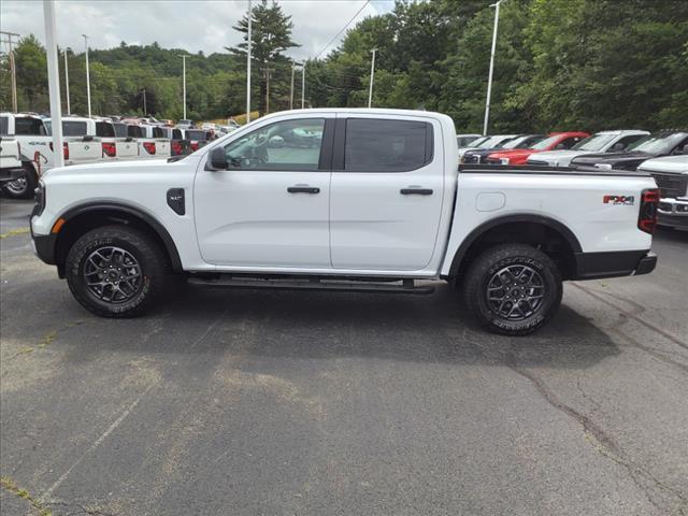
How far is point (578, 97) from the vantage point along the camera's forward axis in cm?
2338

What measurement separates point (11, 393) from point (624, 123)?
2392 cm

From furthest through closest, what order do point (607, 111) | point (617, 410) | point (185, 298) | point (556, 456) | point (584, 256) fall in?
point (607, 111)
point (185, 298)
point (584, 256)
point (617, 410)
point (556, 456)

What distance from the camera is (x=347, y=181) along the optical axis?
4.88 metres

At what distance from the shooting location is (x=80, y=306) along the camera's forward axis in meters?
5.70

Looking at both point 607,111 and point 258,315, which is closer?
point 258,315

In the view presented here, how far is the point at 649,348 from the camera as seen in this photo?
4863mm

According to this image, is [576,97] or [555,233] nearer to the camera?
[555,233]

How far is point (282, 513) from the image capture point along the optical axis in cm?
268

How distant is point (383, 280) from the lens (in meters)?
5.11

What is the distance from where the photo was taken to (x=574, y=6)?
26.1 metres

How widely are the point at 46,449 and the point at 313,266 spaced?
252 centimetres

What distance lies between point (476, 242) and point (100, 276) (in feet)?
11.1

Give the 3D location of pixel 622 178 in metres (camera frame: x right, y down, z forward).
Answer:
(2.36, -0.67, 4.89)

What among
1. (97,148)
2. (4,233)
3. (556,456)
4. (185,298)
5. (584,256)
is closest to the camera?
(556,456)

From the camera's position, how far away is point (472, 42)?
43500 millimetres

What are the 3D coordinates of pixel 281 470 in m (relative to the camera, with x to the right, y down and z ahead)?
(-0.33, 1.10, 3.01)

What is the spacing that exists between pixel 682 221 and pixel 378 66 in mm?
72510

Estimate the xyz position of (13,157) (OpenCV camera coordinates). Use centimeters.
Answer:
(-705, -214, 1234)

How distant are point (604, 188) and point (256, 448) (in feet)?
11.5

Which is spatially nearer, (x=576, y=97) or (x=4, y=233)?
(x=4, y=233)

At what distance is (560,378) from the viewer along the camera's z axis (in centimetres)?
422

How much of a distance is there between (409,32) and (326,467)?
73215 mm
